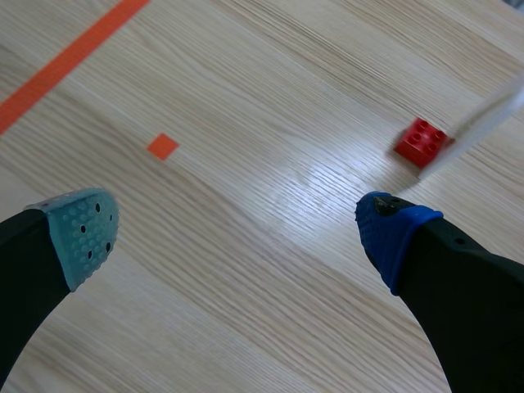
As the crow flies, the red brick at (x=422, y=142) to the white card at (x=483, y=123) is 2.7 inches.
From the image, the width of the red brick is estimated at 1.4 inches.
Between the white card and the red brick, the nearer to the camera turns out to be the white card.
